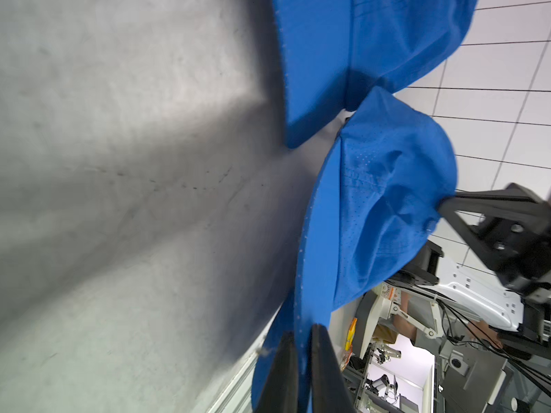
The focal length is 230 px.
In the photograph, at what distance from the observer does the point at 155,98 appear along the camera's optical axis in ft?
0.310

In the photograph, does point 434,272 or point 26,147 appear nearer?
point 26,147

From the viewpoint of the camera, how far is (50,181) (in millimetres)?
77

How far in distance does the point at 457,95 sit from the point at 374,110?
526 mm

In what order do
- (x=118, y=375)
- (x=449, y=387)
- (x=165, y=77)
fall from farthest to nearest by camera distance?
(x=449, y=387), (x=118, y=375), (x=165, y=77)

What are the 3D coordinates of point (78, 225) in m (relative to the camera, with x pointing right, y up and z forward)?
(-0.068, -0.006, 0.086)

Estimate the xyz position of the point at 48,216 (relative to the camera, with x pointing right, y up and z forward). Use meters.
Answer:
(-0.071, -0.003, 0.079)

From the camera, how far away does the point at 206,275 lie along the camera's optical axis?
14.8cm

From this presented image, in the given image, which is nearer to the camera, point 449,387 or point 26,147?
point 26,147

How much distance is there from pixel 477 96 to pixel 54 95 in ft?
2.278

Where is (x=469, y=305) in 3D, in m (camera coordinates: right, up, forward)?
(0.338, -0.161, 0.376)

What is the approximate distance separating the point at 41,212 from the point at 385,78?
0.722 feet

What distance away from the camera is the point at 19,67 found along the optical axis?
0.067 meters

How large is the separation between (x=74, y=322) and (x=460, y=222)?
0.883ft

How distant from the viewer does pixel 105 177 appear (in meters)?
0.089

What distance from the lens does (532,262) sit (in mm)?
176

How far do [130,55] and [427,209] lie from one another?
9.01 inches

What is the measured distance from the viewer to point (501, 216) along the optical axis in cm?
18.7

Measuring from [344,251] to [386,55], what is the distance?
0.464ft

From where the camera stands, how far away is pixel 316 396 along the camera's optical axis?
6.0cm

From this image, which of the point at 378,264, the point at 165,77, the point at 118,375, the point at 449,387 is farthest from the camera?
the point at 449,387

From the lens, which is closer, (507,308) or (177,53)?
(177,53)

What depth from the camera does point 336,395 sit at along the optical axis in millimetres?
59
